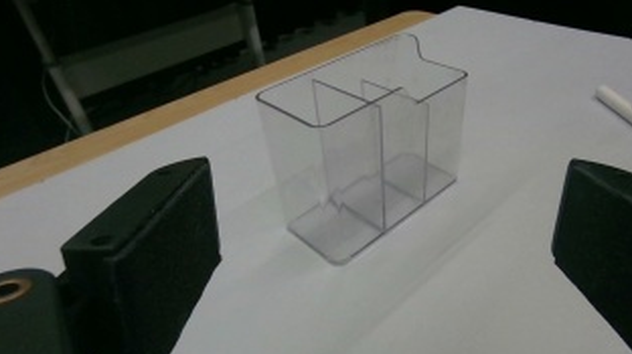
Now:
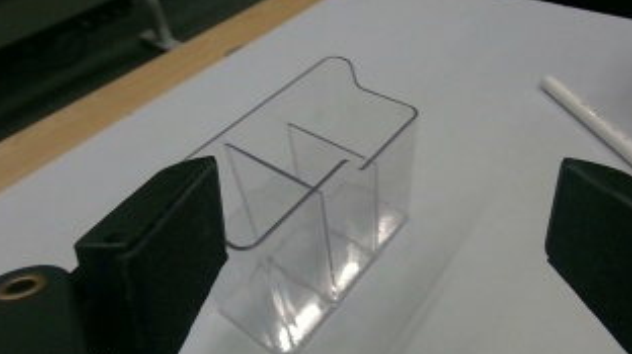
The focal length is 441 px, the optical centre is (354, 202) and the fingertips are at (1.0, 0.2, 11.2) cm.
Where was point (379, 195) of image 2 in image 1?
[430, 158]
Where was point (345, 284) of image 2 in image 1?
[395, 220]
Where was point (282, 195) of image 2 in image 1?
[345, 106]
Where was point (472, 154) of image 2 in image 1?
[522, 141]
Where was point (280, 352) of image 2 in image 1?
[334, 260]
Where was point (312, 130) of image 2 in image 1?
[380, 84]
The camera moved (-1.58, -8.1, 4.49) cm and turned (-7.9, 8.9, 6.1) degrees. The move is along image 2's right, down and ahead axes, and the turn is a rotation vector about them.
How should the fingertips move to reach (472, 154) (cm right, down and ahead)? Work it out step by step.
Match in image 1: (522, 141)
Lens distortion: small
With the camera's turn undone = (522, 141) rotated by (7.9, -8.9, -6.1) degrees = (441, 68)
Disparity in y = 68 - 154 = -86 px
Pixels from centre = 68 - 202 = -134 px
Depth = (focal length * move down - pixels from centre * move ahead) / disparity = (441 * (-8.1) - (-134) * 4.49) / (-86) = (-3572.1 - (-601.66)) / (-86) = -2970.44 / (-86) = 34.5 cm
Right of the camera = (x - centre x) * depth / focal length = (472 - 354) * 34.5 / 441 = 9.2 cm
Down from the camera = (y - centre y) * depth / focal length = (154 - 202) * 34.5 / 441 = -3.8 cm
From the fingertips = (right, down, depth) - fingertips = (9.2, -3.8, 34.5) - (1.0, 0.2, 11.2) = (8.2, -4.0, 23.3) cm
Would the fingertips close on that exact spot? no
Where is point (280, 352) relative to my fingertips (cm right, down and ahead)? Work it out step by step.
Match in image 1: (334, 260)
Lens distortion: small
With the camera's turn undone = (334, 260) rotated by (7.9, -8.9, -6.1) degrees = (268, 205)
Disparity in y = 205 - 352 = -147 px
Pixels from centre = 205 - 202 = 3 px
Depth = (focal length * move down - pixels from centre * move ahead) / disparity = (441 * (-8.1) - 3 * 4.49) / (-147) = (-3572.1 - 13.47) / (-147) = -3585.57 / (-147) = 24.4 cm
Right of the camera = (x - centre x) * depth / focal length = (280 - 354) * 24.4 / 441 = -4.1 cm
Down from the camera = (y - centre y) * depth / focal length = (352 - 202) * 24.4 / 441 = 8.3 cm
From the fingertips = (right, down, depth) - fingertips = (-4.1, 8.3, 24.4) - (1.0, 0.2, 11.2) = (-5.1, 8.1, 13.2) cm
Would the fingertips close on that exact spot? no
